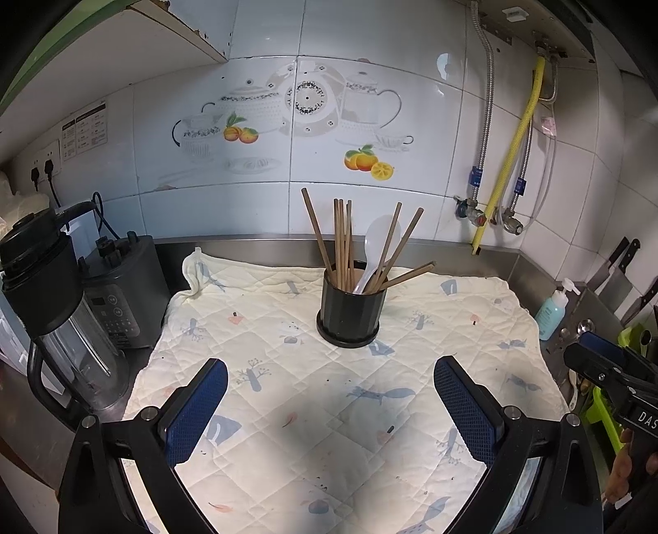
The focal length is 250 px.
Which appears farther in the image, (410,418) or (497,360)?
(497,360)

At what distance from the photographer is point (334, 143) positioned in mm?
412

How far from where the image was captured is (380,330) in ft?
1.512

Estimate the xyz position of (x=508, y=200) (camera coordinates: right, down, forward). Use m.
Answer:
(0.453, -0.216, 0.497)

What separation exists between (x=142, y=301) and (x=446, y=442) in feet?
1.690

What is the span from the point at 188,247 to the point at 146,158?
0.216 metres

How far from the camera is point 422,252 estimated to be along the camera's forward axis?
54.0 cm

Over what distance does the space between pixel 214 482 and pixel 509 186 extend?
2.638ft

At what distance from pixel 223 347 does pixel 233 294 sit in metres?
0.141

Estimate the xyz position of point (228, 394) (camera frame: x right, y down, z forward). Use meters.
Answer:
(-0.146, 0.157, 0.318)

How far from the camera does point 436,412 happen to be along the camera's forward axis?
31.8 cm

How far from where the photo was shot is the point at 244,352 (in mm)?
387

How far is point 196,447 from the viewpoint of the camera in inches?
9.53

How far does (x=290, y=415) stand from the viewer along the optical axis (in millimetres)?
307

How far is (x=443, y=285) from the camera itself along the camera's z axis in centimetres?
55.1

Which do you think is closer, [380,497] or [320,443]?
[380,497]

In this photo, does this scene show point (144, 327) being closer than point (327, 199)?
Yes

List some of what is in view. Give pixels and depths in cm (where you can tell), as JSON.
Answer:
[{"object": "black ribbed holder", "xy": [348, 314], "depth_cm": 38.3}, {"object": "blender jug", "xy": [61, 311]}, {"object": "quilted cloth", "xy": [312, 410], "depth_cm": 31.7}, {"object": "white spoon", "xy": [378, 246], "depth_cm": 42.8}]
